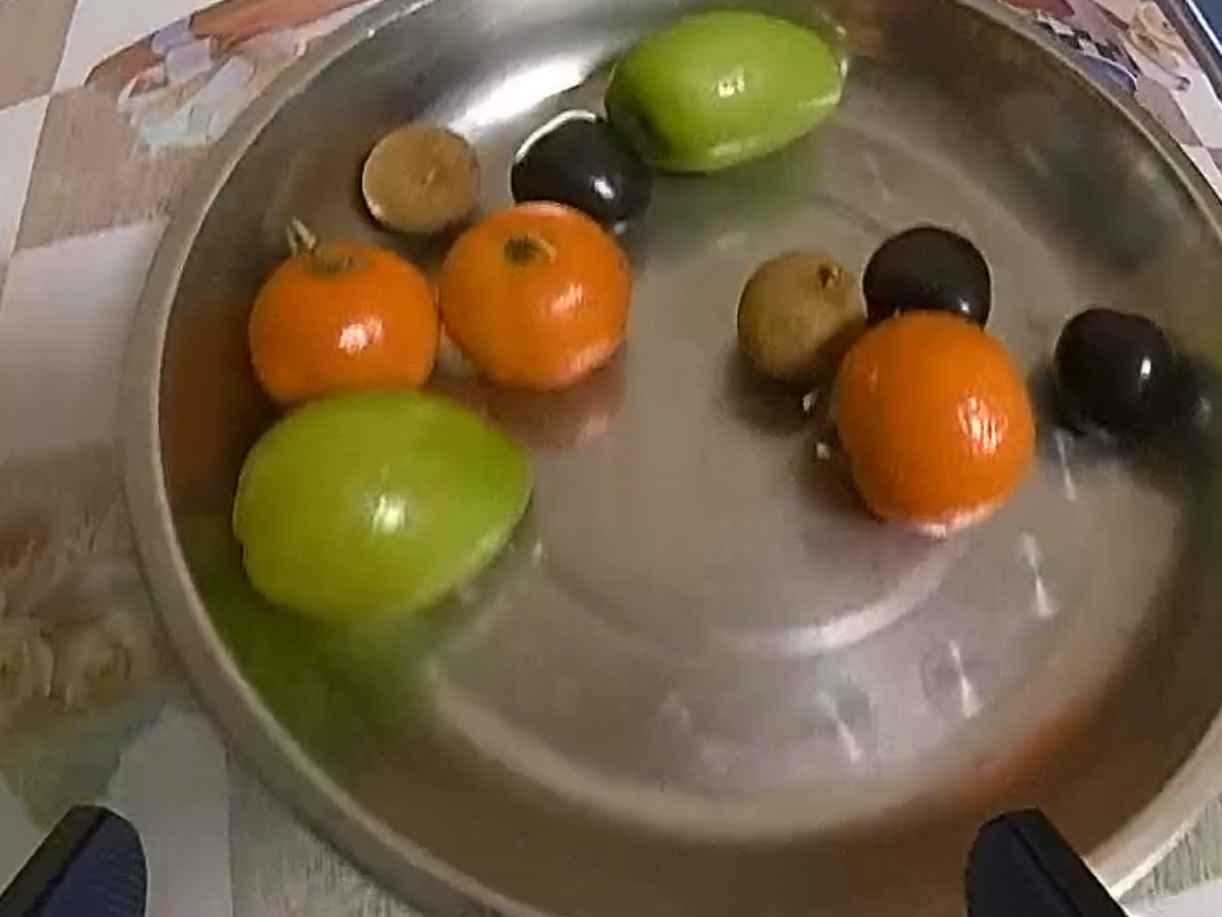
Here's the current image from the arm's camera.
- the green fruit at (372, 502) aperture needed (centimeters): 4.9
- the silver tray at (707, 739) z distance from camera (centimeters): 17.0
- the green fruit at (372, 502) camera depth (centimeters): 15.3
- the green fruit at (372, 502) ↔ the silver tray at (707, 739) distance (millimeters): 72
